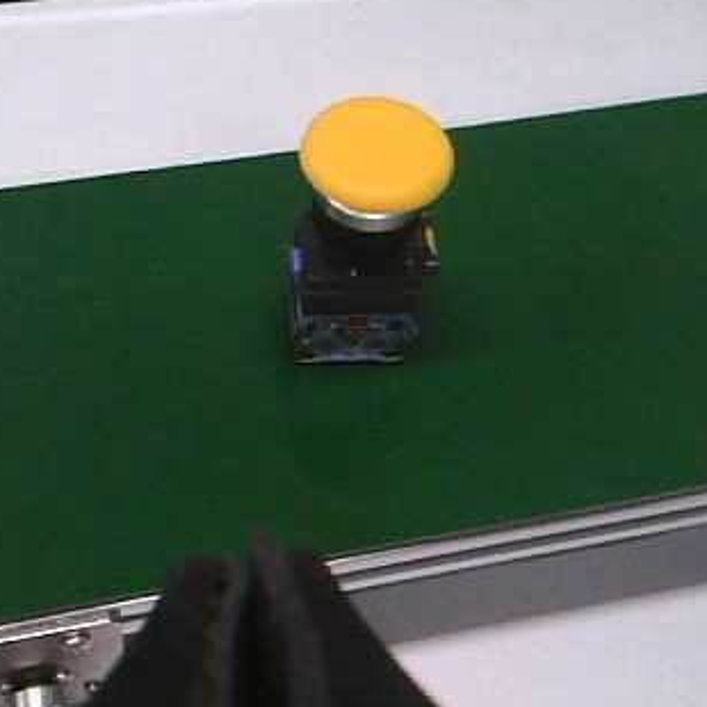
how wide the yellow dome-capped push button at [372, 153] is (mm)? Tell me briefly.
Best guess: 36 mm.
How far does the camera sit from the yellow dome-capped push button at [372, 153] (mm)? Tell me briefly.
266 mm, roughly.
